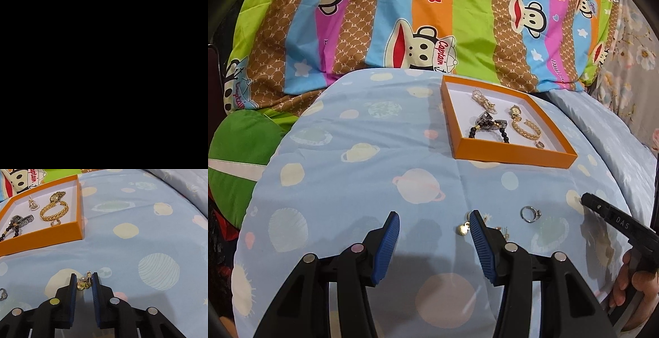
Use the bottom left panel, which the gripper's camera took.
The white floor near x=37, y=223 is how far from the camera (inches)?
The camera is 8 inches from the white floor near x=37, y=223.
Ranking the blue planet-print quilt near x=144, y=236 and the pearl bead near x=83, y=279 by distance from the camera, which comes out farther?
Looks like the blue planet-print quilt.
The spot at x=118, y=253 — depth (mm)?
It's roughly 148 millimeters from the lens.
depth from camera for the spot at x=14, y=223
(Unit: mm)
I'd say 196 millimeters.
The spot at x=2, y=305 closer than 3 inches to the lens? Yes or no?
no
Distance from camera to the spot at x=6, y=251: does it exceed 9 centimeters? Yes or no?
yes
